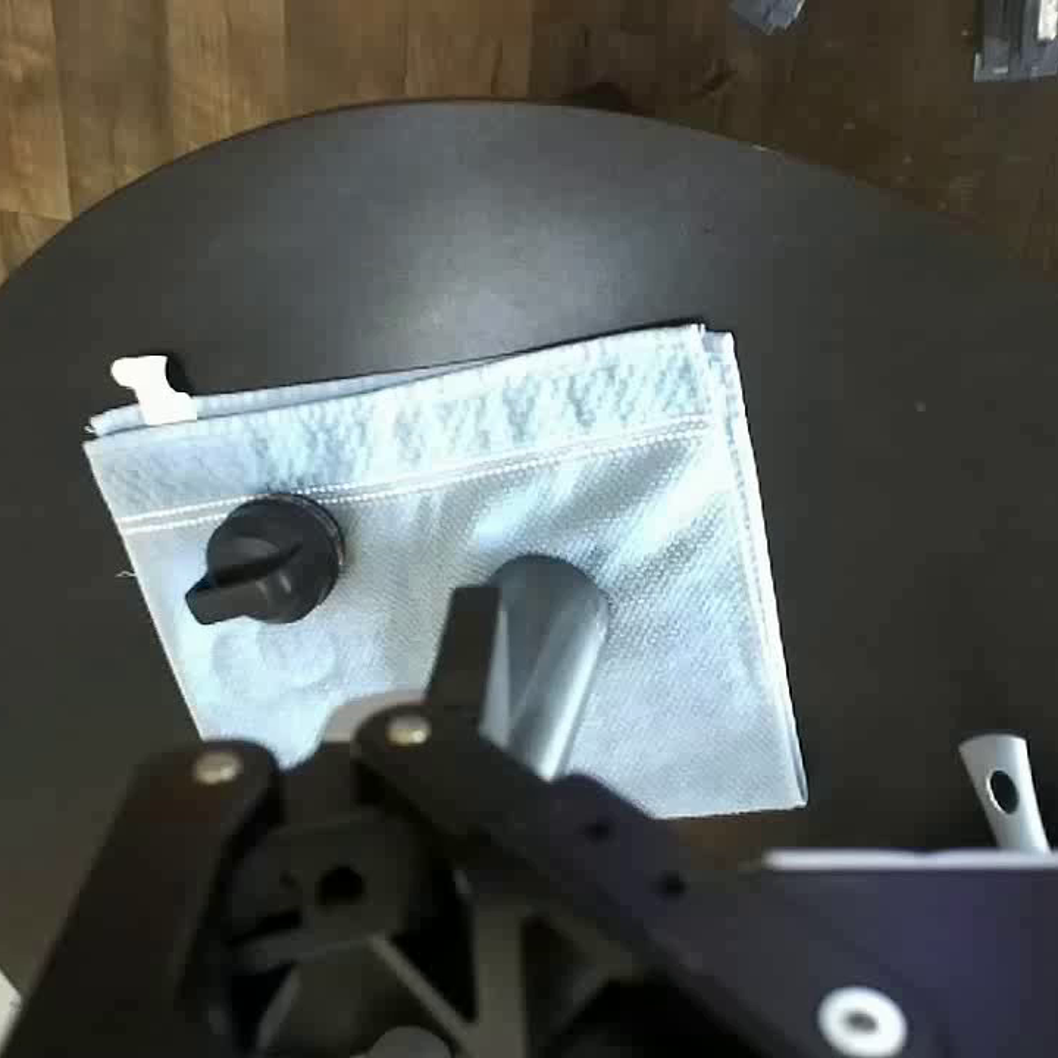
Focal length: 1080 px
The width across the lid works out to 7.3 centimetres.
